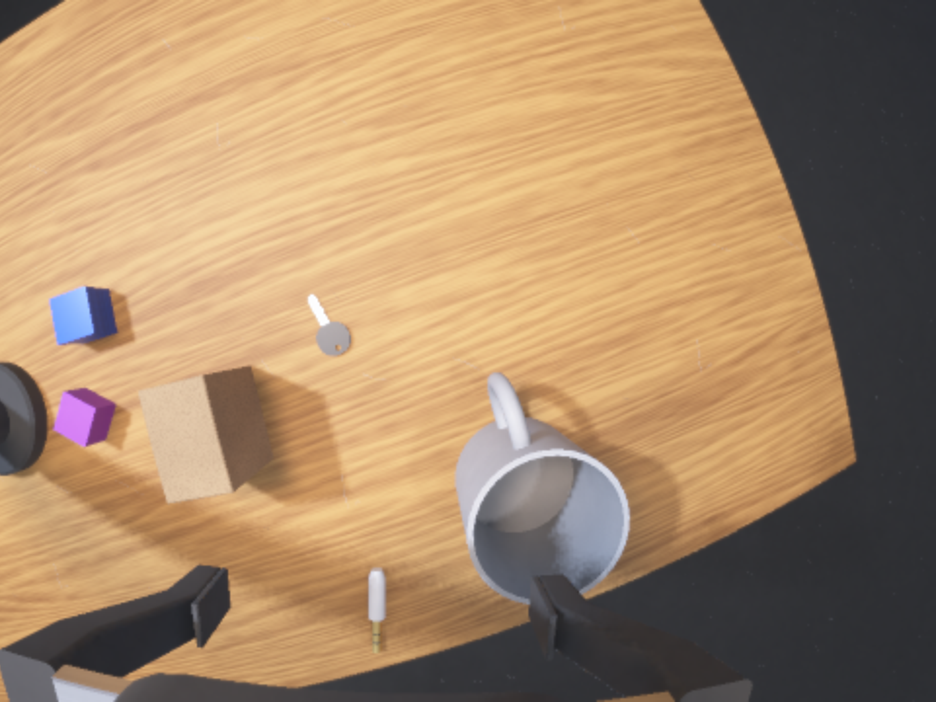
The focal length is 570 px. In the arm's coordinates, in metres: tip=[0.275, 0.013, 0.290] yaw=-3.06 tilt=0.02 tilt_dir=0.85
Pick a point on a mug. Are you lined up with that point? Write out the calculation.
Mug: at (537, 502)
Spot straight below the gripper: (403, 444)
Offset right in the picture ≈ 0.090 m
Offset up in the picture ≈ -0.039 m
Picture right, in the arm's axes = (cos(yaw), sin(yaw)) = (cos(-3.06), sin(-3.06)) = (-0.997, -0.082)
Picture up, in the arm's axes = (-sin(yaw), cos(yaw)) = (0.082, -0.997)
Move = offset right × picture right + offset up × picture up = 0.090 × (-0.997, -0.082) + (-0.039) × (0.082, -0.997) = (-0.093, 0.032) m
Target = tip + move = (0.275, 0.013) + (-0.093, 0.032) = (0.182, 0.045) m
Distance to move = √((-0.093)² + 0.032²) = 0.098 m
Lined up (within 0.02 m)? 0.098 ≥ 0.02, so no
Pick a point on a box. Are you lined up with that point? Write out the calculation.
Box: at (207, 433)
Spot straight below the gripper: (403, 444)
Offset right in the picture ≈ -0.102 m
Offset up in the picture ≈ 0.019 m
Picture right, in the arm's axes = (cos(yaw), sin(yaw)) = (cos(-3.06), sin(-3.06)) = (-0.997, -0.082)
Picture up, in the arm's axes = (-sin(yaw), cos(yaw)) = (0.082, -0.997)
Move = offset right × picture right + offset up × picture up = -0.102 × (-0.997, -0.082) + 0.019 × (0.082, -0.997) = (0.103, -0.011) m
Target = tip + move = (0.275, 0.013) + (0.103, -0.011) = (0.378, 0.002) m
Distance to move = √(0.103² + (-0.011)²) = 0.104 m
Lined up (within 0.02 m)? 0.104 ≥ 0.02, so no
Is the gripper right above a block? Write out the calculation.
Block: at (84, 416)
Spot straight below the gripper: (403, 444)
Offset right in the picture ≈ -0.220 m
Offset up in the picture ≈ 0.015 m
Picture right, in the arm's axes = (cos(yaw), sin(yaw)) = (cos(-3.06), sin(-3.06)) = (-0.997, -0.082)
Picture up, in the arm's axes = (-sin(yaw), cos(yaw)) = (0.082, -0.997)
Move = offset right × picture right + offset up × picture up = -0.220 × (-0.997, -0.082) + 0.015 × (0.082, -0.997) = (0.221, 0.003) m
Target = tip + move = (0.275, 0.013) + (0.221, 0.003) = (0.496, 0.016) m
Distance to move = √(0.221² + 0.003²) = 0.221 m
Lined up (within 0.02 m)? 0.221 ≥ 0.02, so no
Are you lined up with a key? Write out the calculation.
Key: at (330, 332)
Spot straight below the gripper: (403, 444)
Offset right in the picture ≈ -0.048 m
Offset up in the picture ≈ 0.073 m
Picture right, in the arm's axes = (cos(yaw), sin(yaw)) = (cos(-3.06), sin(-3.06)) = (-0.997, -0.082)
Picture up, in the arm's axes = (-sin(yaw), cos(yaw)) = (0.082, -0.997)
Move = offset right × picture right + offset up × picture up = -0.048 × (-0.997, -0.082) + 0.073 × (0.082, -0.997) = (0.054, -0.069) m
Target = tip + move = (0.275, 0.013) + (0.054, -0.069) = (0.329, -0.056) m
Distance to move = √(0.054² + (-0.069)²) = 0.088 m
Lined up (within 0.02 m)? 0.088 ≥ 0.02, so no
